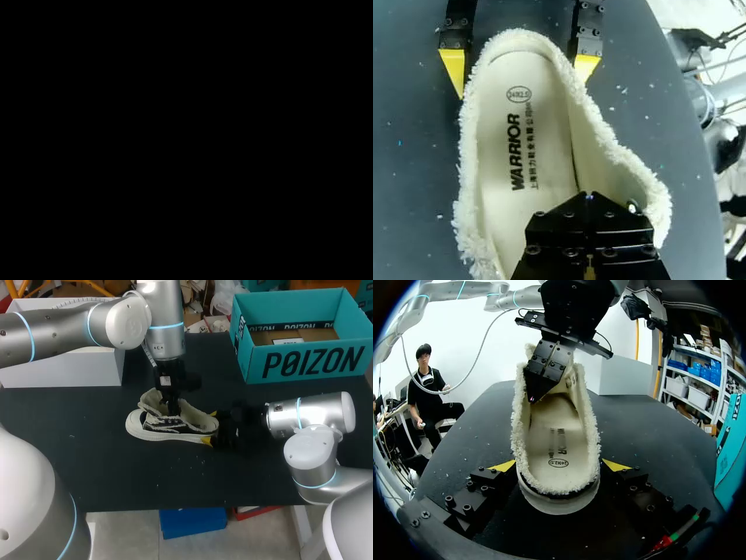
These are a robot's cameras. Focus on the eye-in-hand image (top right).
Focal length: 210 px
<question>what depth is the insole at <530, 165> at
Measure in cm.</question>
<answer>13.9</answer>
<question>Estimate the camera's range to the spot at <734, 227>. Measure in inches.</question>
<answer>46.1</answer>
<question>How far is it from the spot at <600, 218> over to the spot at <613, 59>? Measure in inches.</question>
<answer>6.6</answer>
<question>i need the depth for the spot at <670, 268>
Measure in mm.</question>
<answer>188</answer>
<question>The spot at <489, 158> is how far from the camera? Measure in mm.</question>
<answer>135</answer>
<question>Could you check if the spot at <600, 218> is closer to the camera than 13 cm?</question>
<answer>yes</answer>
